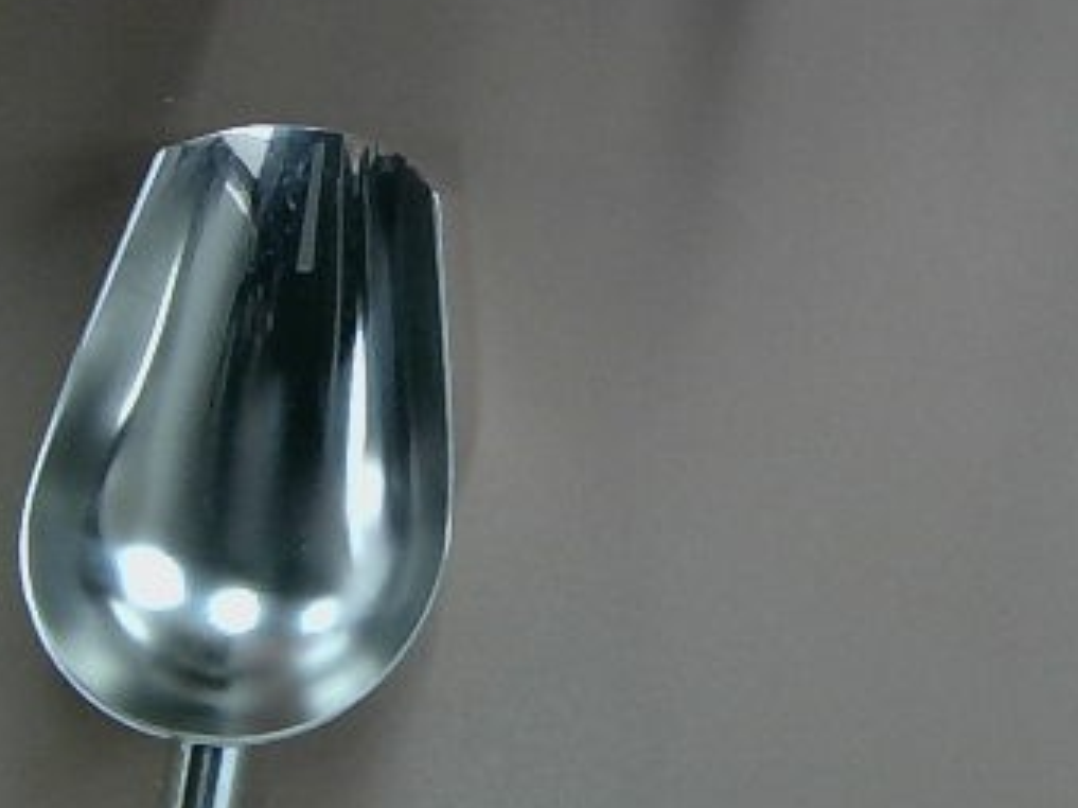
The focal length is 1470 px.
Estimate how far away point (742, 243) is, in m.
0.39
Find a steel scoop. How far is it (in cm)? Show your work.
Position in the image: (246, 462)
Edges: (25, 502), (413, 637)
Span in the image = sqrt((413 - 25)^2 + (637 - 502)^2) = 411 px
Real span ≈ 9.4 cm
Distance from the camera = focal length * real span / span in the image = 1470 * 9.4 / 411 = 33.6 cm
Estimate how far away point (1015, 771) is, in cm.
39.5
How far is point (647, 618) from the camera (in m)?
0.39
